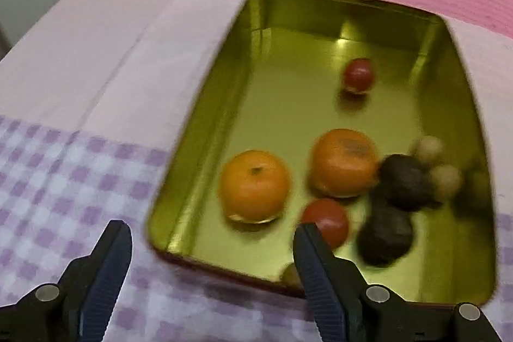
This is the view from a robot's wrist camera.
Query: If someone looked at this image through the back of the sheet, on which side of the dark fruit at pixel <404, 179> would they see the orange fruit at pixel <256, 179>, right or left?
Result: right
Query: Interpolating halfway from the dark fruit at pixel <404, 179> toward the orange fruit at pixel <256, 179>, is the new point to the right or left of where you started?
Result: left
